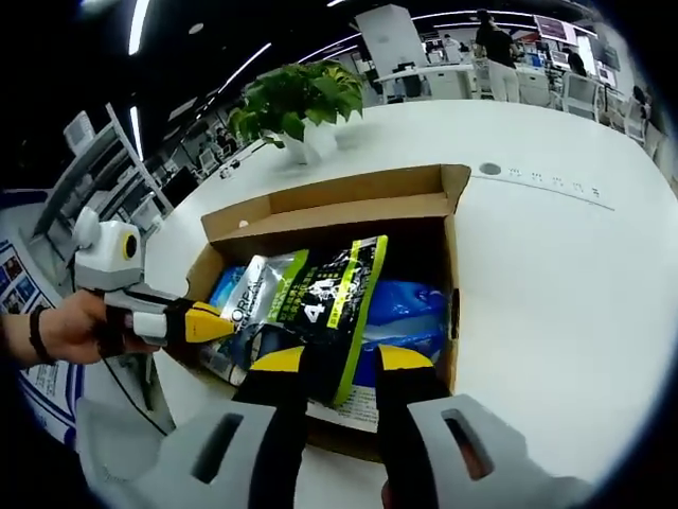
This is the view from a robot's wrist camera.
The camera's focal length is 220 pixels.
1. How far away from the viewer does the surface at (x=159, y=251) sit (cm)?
The depth is 71.9 centimeters.
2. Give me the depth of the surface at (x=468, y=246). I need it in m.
Close to 0.221 meters.
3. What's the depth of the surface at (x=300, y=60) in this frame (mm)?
The camera is 4143 millimeters from the surface at (x=300, y=60).
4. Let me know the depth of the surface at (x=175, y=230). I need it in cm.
About 79.7 centimeters.
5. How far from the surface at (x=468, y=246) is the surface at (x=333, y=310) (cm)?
About 17.4 centimeters, straight-line.
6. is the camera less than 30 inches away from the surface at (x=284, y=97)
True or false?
True
